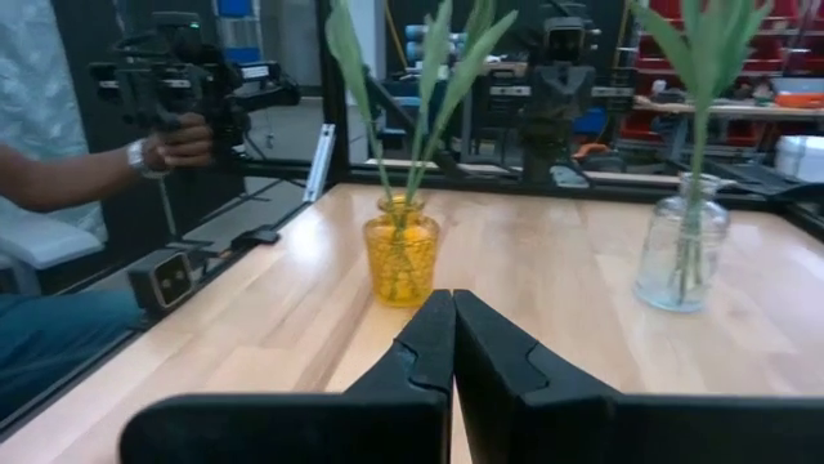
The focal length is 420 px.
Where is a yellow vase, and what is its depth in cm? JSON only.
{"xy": [402, 232], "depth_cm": 38.8}
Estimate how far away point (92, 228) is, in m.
1.992
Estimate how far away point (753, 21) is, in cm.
30.4
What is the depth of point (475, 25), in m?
0.302
